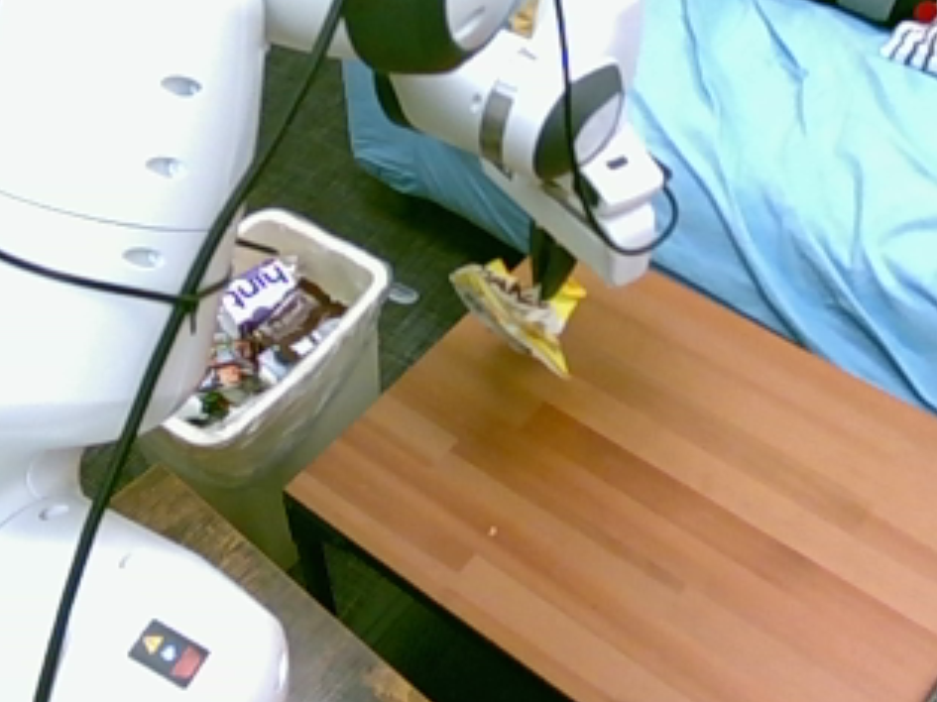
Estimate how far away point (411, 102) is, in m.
0.874
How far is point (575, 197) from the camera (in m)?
0.972
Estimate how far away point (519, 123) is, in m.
0.840
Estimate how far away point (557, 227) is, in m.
1.032
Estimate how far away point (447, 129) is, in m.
0.876
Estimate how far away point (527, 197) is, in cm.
105.7
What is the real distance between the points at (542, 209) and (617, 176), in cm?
11.3
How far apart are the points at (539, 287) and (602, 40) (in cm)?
31.1
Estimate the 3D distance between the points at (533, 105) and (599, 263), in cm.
20.7
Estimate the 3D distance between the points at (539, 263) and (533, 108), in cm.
28.3
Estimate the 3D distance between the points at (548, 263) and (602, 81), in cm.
27.2
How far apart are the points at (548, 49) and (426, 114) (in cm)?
10.4
